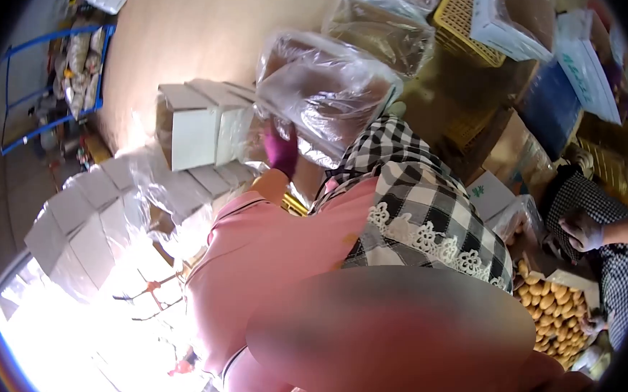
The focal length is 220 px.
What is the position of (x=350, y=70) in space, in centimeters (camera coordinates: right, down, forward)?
(9.4, -32.3, 50.2)

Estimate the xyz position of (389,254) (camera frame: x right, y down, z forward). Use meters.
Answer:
(0.058, 0.045, 0.162)

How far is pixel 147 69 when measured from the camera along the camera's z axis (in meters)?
1.170

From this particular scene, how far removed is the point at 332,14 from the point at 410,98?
0.626 metres

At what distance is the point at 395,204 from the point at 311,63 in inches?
20.89

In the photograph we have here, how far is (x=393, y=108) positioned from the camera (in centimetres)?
104.2

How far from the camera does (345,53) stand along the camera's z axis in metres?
0.498

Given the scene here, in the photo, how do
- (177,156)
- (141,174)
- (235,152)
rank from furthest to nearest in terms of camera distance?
(235,152) > (177,156) > (141,174)

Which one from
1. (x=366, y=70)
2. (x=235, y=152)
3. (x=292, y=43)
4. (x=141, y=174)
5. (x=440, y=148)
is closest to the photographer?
(x=366, y=70)

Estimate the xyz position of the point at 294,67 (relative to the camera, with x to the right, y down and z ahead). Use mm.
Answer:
(-59, -383, 586)

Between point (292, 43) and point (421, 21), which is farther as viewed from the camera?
point (421, 21)

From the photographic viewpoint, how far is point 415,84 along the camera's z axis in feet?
3.288

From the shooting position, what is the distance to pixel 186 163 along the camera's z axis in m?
0.754

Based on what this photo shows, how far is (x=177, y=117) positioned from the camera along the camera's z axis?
0.614 meters

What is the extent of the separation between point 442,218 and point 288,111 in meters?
0.564

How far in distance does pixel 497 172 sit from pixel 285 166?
2.615 feet

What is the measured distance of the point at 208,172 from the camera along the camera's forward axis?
2.883ft

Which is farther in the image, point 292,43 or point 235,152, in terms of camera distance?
point 235,152

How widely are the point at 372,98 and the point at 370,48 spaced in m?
0.412

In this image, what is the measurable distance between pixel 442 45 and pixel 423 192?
3.580ft

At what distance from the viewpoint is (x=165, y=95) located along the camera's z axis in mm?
705

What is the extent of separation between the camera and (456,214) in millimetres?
190
